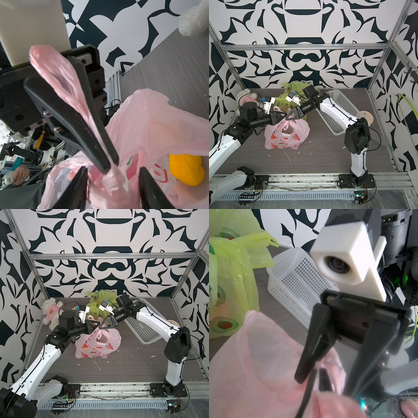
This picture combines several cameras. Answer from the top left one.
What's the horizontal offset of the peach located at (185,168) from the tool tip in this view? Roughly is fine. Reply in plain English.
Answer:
The left/right displacement of the peach located at (185,168) relative to the tool tip is 13 cm to the right.
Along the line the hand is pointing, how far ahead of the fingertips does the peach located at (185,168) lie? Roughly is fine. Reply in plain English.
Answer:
In the pointing direction, the distance still to close between the jaws and the peach located at (185,168) is 8 cm.
